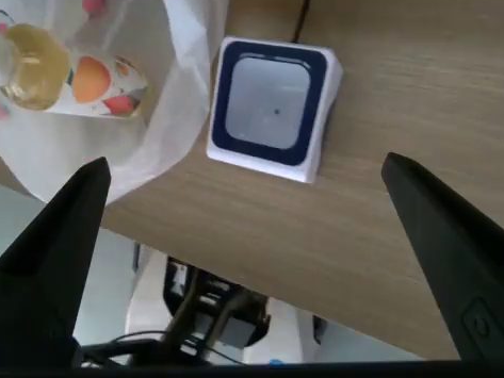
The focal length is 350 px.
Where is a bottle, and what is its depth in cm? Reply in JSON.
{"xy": [55, 79], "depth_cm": 27.5}
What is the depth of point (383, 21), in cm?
28.5
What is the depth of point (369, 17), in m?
0.289
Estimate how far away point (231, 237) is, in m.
0.347
